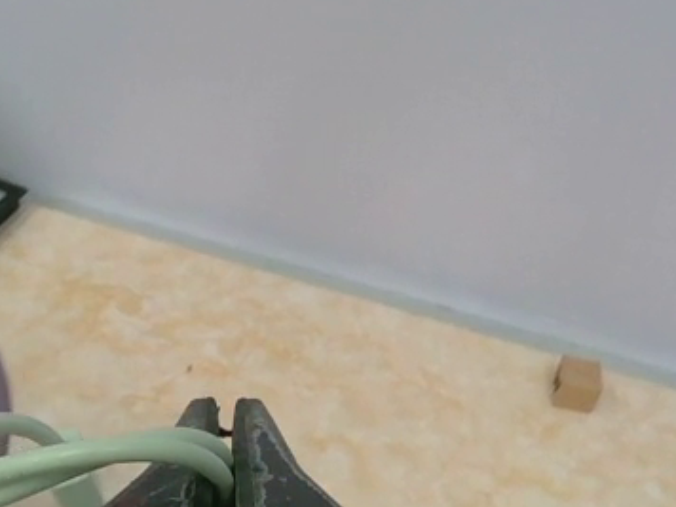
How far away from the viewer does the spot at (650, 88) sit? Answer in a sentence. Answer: From where the picture was taken, the spot at (650, 88) is about 22.6 in away.
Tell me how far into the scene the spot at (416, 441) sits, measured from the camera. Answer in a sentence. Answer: The spot at (416, 441) sits 24.6 in from the camera.
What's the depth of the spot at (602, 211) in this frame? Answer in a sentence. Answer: The z-distance from the camera to the spot at (602, 211) is 25.3 in.
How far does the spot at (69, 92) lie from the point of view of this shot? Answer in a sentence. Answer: The spot at (69, 92) is at a depth of 28.0 in.
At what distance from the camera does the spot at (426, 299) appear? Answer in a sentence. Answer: The spot at (426, 299) lies at roughly 29.0 in from the camera.
